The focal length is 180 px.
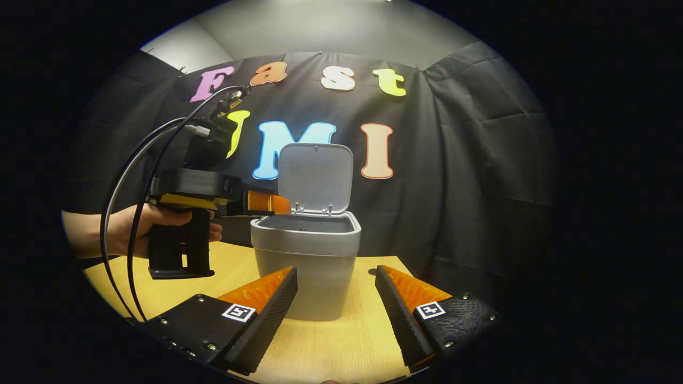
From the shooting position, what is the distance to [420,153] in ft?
2.411

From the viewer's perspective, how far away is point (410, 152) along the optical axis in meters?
0.746

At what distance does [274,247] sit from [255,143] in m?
0.596

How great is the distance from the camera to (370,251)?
2.497 feet

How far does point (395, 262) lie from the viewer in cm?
68.2

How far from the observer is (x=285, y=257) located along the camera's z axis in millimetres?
261

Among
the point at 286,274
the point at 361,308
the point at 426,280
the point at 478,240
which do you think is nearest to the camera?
the point at 286,274

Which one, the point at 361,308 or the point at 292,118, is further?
the point at 292,118

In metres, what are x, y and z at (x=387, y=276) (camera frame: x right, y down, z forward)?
(0.039, 0.072, 0.118)

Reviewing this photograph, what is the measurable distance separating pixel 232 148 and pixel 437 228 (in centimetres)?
108.1

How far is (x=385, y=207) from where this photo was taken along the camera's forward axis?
0.755 meters

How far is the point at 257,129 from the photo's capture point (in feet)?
2.133

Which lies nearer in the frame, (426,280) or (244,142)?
(244,142)

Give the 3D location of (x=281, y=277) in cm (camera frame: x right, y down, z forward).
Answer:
(-4.7, 7.6, 11.9)

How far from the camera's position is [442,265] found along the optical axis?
67.1cm

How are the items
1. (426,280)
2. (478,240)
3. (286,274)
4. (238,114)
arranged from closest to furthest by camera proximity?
(286,274) → (478,240) → (238,114) → (426,280)

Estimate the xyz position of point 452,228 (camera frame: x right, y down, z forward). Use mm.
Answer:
(537, 172, 662)

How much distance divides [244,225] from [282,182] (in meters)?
0.424

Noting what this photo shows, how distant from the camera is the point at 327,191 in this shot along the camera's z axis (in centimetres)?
45.1

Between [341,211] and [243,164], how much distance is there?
515 mm

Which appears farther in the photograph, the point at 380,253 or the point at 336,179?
the point at 380,253

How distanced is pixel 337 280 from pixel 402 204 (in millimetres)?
583

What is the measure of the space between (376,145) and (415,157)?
203 mm
